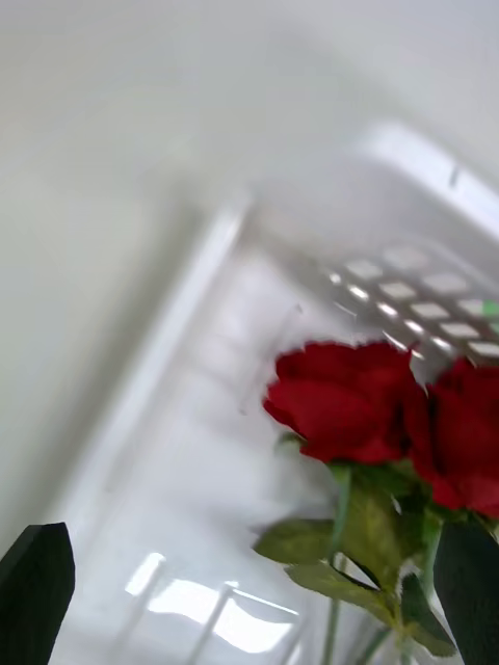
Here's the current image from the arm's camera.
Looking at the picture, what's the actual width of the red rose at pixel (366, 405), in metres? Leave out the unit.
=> 0.058
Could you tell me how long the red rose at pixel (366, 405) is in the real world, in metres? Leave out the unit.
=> 0.086
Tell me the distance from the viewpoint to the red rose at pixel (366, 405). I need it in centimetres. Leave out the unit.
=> 19.0
